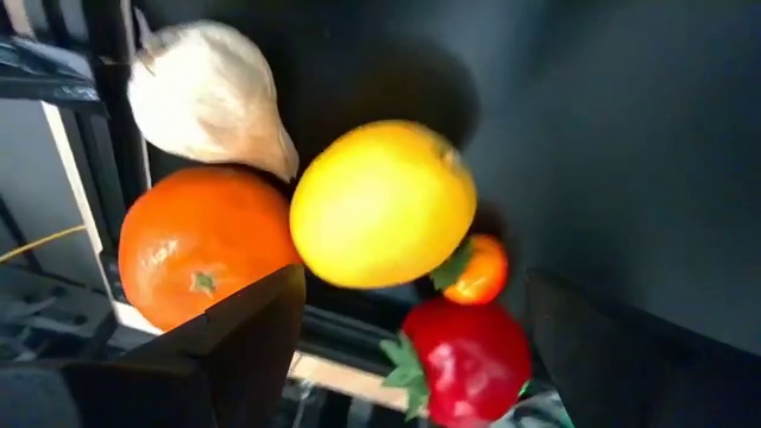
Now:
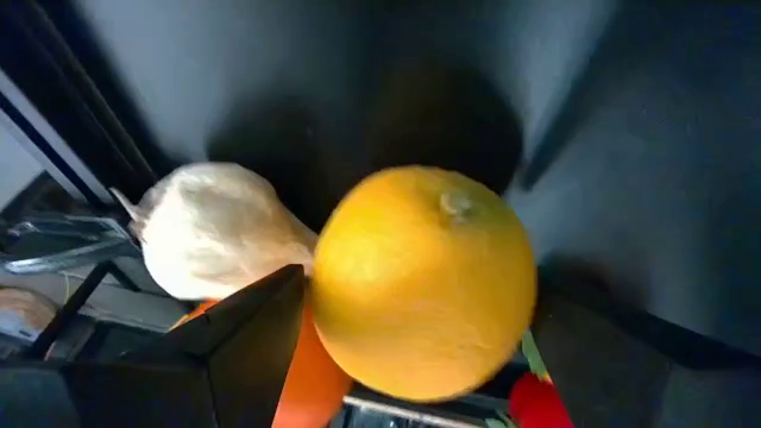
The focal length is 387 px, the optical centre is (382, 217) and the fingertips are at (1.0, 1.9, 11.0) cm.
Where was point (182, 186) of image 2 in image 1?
[204, 33]
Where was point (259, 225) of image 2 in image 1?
[262, 98]
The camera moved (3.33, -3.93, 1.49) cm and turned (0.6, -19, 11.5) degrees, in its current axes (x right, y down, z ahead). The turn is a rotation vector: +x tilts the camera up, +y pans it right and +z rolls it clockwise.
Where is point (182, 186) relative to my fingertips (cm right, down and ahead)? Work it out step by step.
Same point in image 1: (204, 33)
Lens distortion: small
Corrected for the turn = (204, 33) rotated by (-0.6, 19, -11.5) degrees = (315, 79)
Shift in x = 315 - 182 = 133 px
Pixels from centre = 315 - 382 = -67 px
Depth = (focal length * move right - pixels from centre * move ahead) / shift = (387 * 3.33 - (-67) * 1.49) / 133 = (1288.71 - (-99.83)) / 133 = 1388.54 / 133 = 10.4 cm
Right of the camera = (x - centre x) * depth / focal length = (182 - 382) * 10.4 / 387 = -5.4 cm
Down from the camera = (y - centre y) * depth / focal length = (186 - 217) * 10.4 / 387 = -0.8 cm
Offset = (right, down, depth) - fingertips = (-5.4, -0.8, 10.4) - (1.0, 1.9, 11.0) = (-6.4, -2.7, -0.6) cm
Is that point where the fingertips would close? no
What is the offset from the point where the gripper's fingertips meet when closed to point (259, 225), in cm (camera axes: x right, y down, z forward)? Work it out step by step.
Same point in image 1: (262, 98)
Lens distortion: small
Corrected for the turn = (262, 98) rotated by (-0.6, 19, -11.5) degrees = (374, 121)
Shift in x = 374 - 259 = 115 px
Pixels from centre = 374 - 382 = -8 px
Depth = (focal length * move right - pixels from centre * move ahead) / shift = (387 * 3.33 - (-8) * 1.49) / 115 = (1288.71 - (-11.92)) / 115 = 1300.63 / 115 = 11.3 cm
Right of the camera = (x - centre x) * depth / focal length = (259 - 382) * 11.3 / 387 = -3.6 cm
Down from the camera = (y - centre y) * depth / focal length = (225 - 217) * 11.3 / 387 = 0.2 cm
Offset = (right, down, depth) - fingertips = (-3.6, 0.2, 11.3) - (1.0, 1.9, 11.0) = (-4.6, -1.7, 0.3) cm
Is that point where the fingertips would close? maybe
